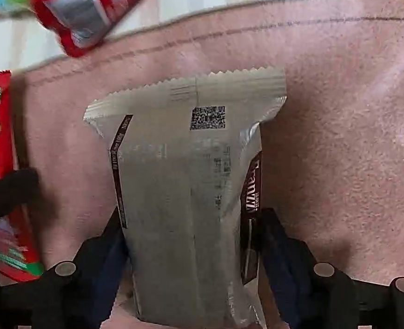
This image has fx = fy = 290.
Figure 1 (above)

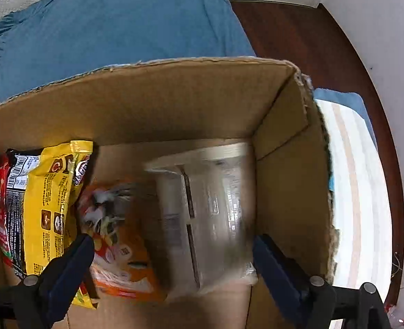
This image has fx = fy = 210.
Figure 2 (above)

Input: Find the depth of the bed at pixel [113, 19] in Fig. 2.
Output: Approx. 30 inches.
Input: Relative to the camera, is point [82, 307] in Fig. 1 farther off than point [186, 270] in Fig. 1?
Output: Nope.
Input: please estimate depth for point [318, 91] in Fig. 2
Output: Approx. 10 inches.
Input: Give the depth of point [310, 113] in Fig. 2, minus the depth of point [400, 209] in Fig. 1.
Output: -1 inch.
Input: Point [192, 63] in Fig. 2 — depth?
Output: Approx. 4 inches.
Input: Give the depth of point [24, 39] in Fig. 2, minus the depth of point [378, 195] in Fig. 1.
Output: 23 inches.
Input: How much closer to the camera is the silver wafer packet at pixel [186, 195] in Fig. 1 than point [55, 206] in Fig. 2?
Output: 3 inches.
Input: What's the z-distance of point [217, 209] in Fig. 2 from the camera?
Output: Approx. 7 inches.
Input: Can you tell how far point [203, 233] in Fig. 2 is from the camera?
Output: Approx. 6 inches.
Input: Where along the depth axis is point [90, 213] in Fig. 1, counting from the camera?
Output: Approx. 7 inches.
